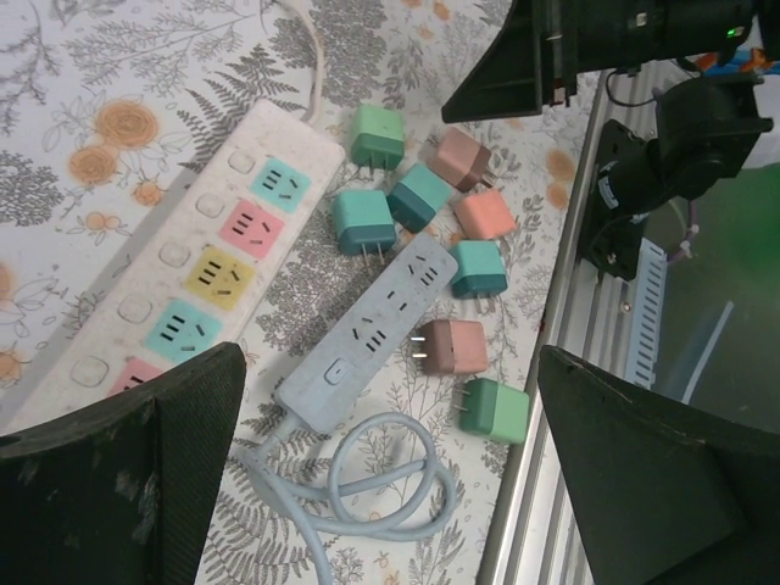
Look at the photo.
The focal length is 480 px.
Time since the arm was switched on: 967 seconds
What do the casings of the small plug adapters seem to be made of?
They seem to be made of plastic.
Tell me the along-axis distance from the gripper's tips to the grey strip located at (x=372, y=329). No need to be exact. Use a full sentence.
The gripper's remaining advance to be level with the grey strip located at (x=372, y=329) is 0.12 m.
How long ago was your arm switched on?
My arm was switched on 967 seconds ago.
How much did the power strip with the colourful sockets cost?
can't tell from the photo
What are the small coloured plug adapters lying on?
a floral-patterned surface
